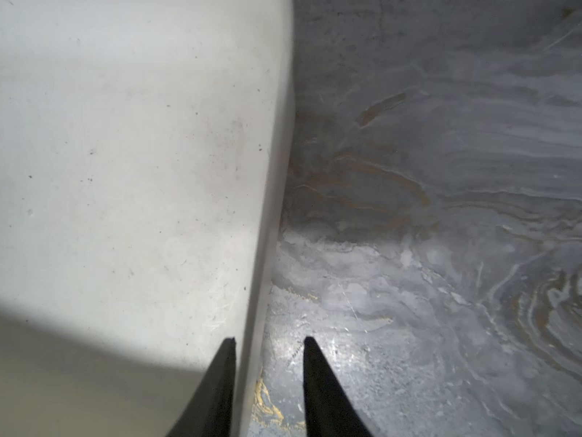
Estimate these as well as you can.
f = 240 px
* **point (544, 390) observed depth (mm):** 136
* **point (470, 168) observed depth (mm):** 123
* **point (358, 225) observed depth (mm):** 132
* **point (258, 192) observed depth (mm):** 134
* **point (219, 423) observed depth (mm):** 64
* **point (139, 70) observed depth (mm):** 128
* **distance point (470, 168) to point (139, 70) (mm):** 178
